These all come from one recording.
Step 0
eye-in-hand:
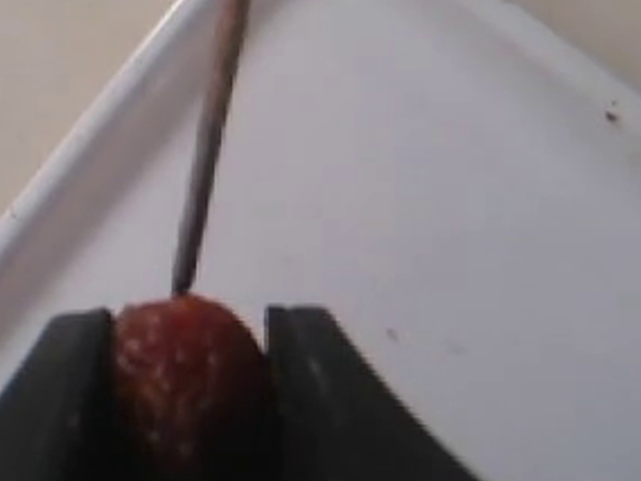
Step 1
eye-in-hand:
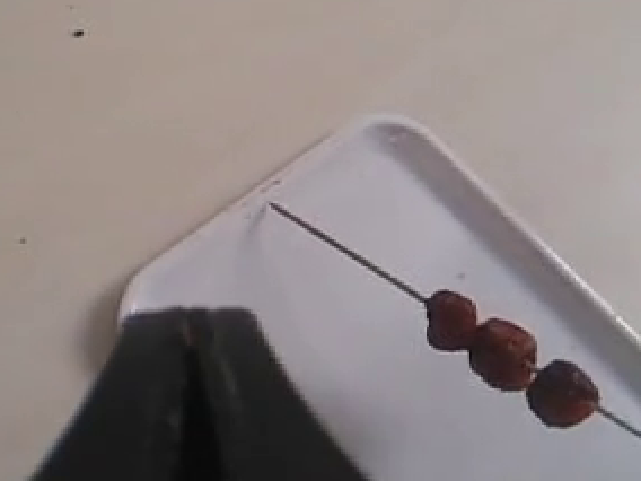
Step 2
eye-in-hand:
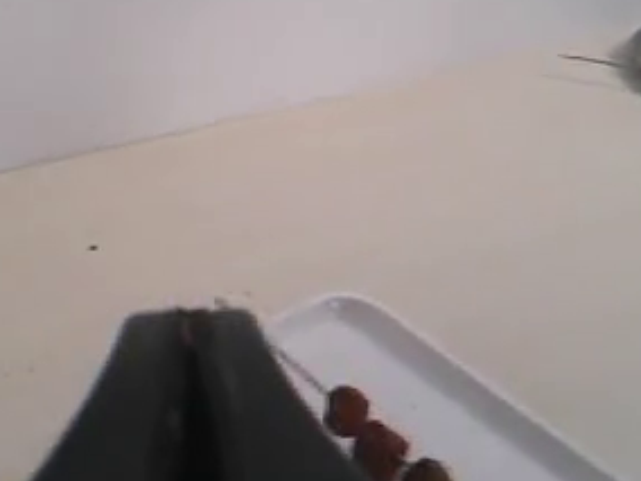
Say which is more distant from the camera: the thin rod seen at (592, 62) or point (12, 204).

thin rod seen at (592, 62)

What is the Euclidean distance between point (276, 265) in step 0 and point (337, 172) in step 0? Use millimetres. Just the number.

26

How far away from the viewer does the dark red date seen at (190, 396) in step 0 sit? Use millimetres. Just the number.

109

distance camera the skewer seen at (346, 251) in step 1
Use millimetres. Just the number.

524

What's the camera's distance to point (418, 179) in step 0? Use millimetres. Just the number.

263

